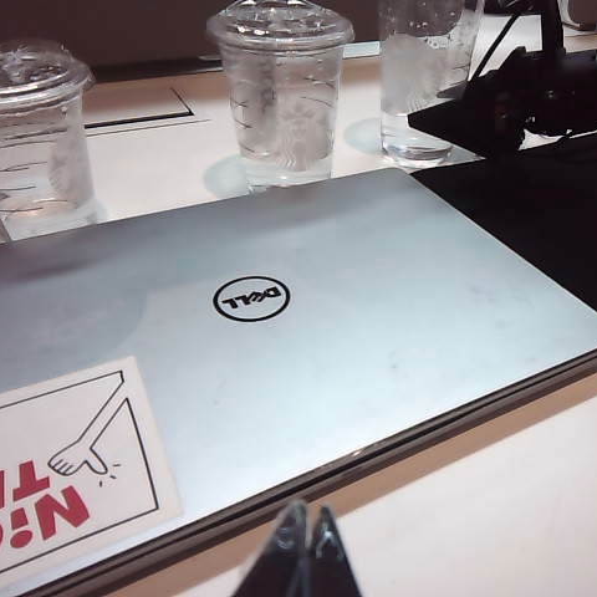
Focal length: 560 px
(1) How far do the fingertips need to slide left or right to match up with the cup seen at <279, 46> (centimeters)?
Solution: 4.7 cm left.
(2) Which one, up or down in the camera frame, makes the tool point straight at the cup seen at <279, 46>?
Solution: Up.
(3) How far is the cup seen at <279, 46> from me, looking through this camera (centimeters)?
Solution: 34.9 cm.
